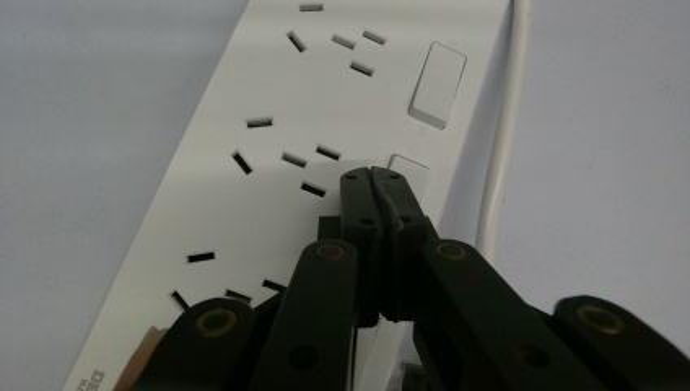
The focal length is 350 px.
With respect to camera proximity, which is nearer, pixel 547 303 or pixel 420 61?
pixel 420 61

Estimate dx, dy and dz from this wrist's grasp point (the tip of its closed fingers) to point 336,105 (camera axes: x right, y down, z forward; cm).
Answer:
(-1.3, -3.1, 0.4)

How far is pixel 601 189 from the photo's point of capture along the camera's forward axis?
15.6 centimetres

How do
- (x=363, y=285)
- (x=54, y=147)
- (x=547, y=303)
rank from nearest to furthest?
1. (x=363, y=285)
2. (x=54, y=147)
3. (x=547, y=303)

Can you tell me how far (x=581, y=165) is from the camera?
15.6 cm

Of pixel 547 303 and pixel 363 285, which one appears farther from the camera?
pixel 547 303

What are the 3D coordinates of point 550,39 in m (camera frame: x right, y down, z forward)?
(0.095, -0.072, 0.162)

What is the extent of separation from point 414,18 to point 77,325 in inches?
6.07

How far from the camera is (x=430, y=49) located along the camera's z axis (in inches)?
4.83

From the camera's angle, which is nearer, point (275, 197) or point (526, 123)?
point (275, 197)

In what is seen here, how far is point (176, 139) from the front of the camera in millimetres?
129

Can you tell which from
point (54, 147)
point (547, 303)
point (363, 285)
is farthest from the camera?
point (547, 303)

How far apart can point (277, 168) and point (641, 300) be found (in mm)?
164

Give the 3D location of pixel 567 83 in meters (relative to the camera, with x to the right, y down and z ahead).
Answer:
(0.102, -0.051, 0.160)

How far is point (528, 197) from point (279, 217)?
0.106 metres

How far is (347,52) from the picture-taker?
0.388 ft

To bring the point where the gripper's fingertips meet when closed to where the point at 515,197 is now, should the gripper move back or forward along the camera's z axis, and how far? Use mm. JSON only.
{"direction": "forward", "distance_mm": 37}

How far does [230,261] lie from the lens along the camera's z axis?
10.3 centimetres

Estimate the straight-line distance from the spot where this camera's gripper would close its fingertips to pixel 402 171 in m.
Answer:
0.014

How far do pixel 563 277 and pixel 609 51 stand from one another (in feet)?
0.363

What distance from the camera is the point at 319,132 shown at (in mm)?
113

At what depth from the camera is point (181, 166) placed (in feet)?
0.345

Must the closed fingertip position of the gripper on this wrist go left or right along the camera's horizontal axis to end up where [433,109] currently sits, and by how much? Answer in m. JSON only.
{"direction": "right", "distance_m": 0.020}

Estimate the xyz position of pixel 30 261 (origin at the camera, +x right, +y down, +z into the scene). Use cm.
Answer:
(-10.4, 2.2, 11.6)

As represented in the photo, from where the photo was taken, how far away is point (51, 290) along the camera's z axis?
0.380 feet

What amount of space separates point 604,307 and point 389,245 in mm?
40

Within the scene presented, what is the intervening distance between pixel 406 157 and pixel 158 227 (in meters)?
0.079
